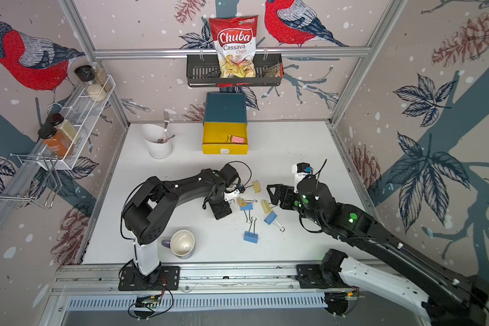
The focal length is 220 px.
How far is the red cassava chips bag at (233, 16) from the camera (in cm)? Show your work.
Actual span ~ 18.4 cm
Opposite edges: (208, 18), (258, 15)
Span in the image = sqrt((258 - 208)**2 + (18 - 15)**2) = 50 px
Depth = focal length * actual span / span in the image = 220 * 18.4 / 50 = 81.0 cm
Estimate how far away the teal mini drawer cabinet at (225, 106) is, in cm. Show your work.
Actual span ~ 19.3 cm
Opposite edges: (204, 106), (246, 106)
Span in the image = 246 - 204 = 42 px
Depth = focal length * actual span / span in the image = 220 * 19.3 / 42 = 101.1 cm
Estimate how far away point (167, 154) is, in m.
1.065
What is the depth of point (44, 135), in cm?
62.5
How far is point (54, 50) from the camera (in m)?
0.769
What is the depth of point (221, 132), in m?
0.982
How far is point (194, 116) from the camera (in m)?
1.257
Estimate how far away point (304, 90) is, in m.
1.157
